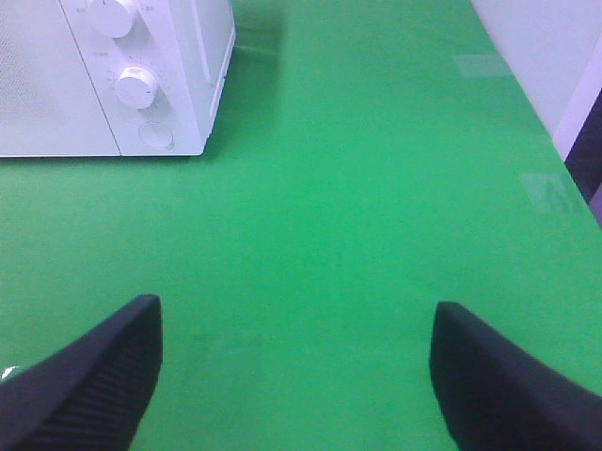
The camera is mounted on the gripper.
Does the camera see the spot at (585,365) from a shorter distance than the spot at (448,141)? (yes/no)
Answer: Yes
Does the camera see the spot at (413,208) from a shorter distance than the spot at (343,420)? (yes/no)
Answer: No
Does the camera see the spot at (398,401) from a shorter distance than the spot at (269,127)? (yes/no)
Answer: Yes
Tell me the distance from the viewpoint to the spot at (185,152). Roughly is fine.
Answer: 51 cm
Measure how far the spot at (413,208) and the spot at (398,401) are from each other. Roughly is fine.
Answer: 20 cm
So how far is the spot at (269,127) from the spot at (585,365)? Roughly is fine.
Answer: 40 cm
